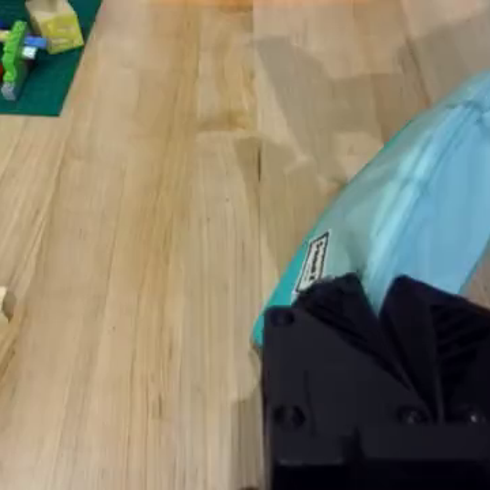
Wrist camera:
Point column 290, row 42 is 0.000 m above the work surface.
